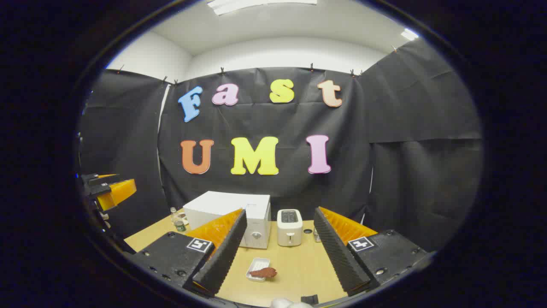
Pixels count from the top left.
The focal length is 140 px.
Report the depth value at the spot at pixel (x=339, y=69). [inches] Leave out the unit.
38.2

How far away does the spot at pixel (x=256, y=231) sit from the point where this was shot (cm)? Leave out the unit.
51.4

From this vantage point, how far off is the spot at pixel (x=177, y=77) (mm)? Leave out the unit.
982

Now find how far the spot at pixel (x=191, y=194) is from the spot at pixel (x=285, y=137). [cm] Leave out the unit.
98.6

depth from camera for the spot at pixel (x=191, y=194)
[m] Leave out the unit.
1.005

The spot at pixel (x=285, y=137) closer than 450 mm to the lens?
No

